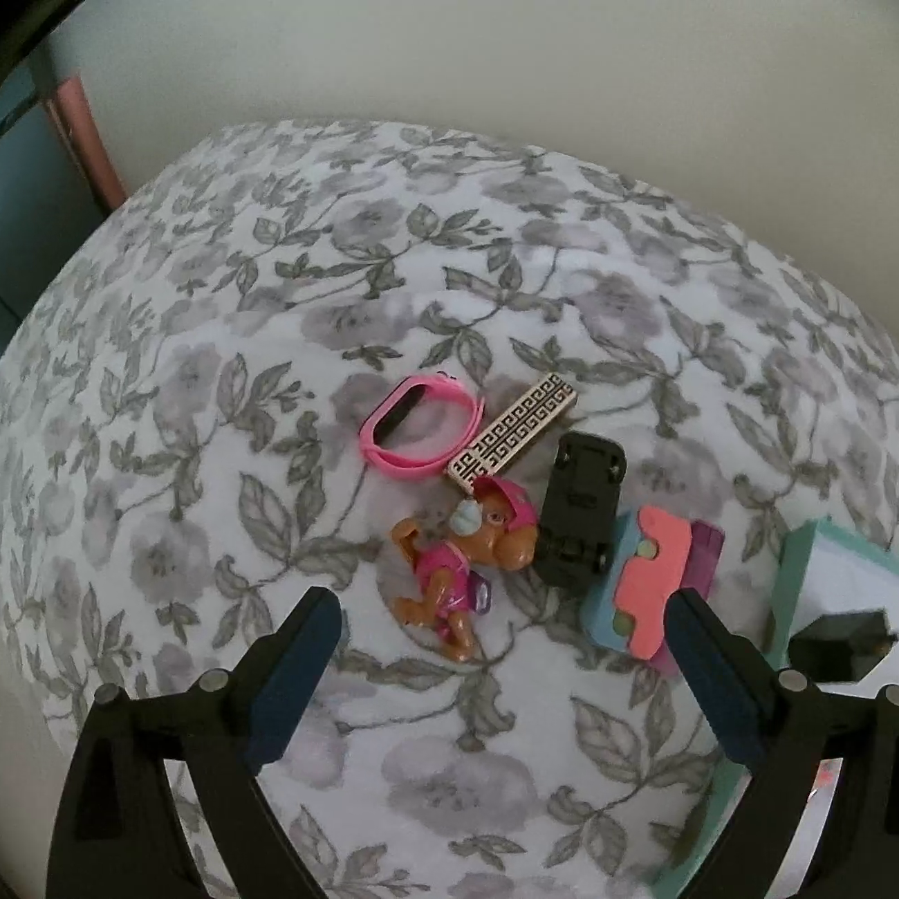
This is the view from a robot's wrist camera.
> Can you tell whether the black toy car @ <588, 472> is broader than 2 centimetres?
yes
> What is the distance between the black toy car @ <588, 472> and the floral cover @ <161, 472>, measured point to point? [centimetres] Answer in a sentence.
My estimate is 26.0 centimetres.
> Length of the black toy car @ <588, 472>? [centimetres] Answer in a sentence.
I'd put the black toy car @ <588, 472> at 7.4 centimetres.
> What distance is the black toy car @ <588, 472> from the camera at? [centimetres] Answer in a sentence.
Its depth is about 19.4 centimetres.
